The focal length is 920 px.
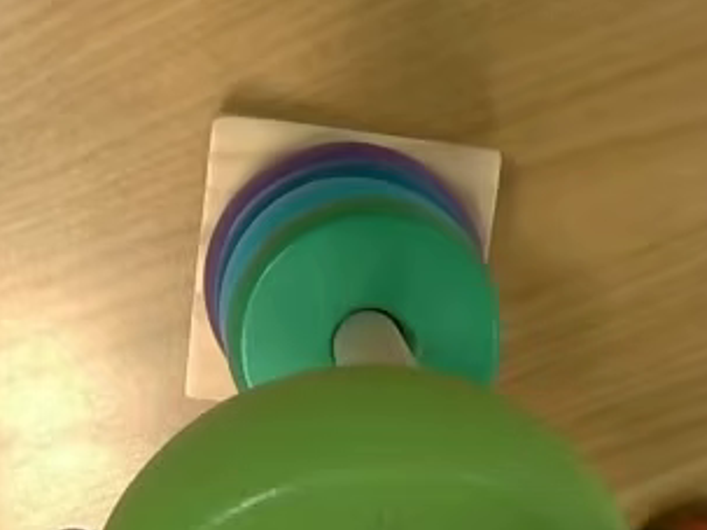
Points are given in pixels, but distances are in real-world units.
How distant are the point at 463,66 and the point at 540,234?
0.191 feet

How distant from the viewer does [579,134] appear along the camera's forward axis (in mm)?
286

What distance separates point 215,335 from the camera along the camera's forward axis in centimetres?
25.2

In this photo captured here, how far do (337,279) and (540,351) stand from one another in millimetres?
127

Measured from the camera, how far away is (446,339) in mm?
195

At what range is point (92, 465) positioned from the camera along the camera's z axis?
11.39 inches

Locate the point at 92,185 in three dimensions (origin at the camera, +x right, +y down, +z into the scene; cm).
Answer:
(-7.8, -2.4, 27.4)

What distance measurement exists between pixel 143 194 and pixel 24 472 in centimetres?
9.7

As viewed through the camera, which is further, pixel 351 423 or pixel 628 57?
pixel 628 57

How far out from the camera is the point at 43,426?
285 millimetres

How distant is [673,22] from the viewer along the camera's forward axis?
0.929 ft

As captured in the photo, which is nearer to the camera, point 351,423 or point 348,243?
point 351,423

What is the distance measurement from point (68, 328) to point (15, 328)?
0.02 meters

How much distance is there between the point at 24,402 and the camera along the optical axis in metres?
0.28

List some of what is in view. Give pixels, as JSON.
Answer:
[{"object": "purple ring", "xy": [220, 255]}, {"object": "peg", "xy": [369, 339]}, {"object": "dark green ring", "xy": [432, 283]}]

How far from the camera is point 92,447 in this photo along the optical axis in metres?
0.29

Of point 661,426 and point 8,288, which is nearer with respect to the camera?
point 8,288

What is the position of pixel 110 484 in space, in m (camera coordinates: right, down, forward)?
(-0.078, 0.070, 0.291)
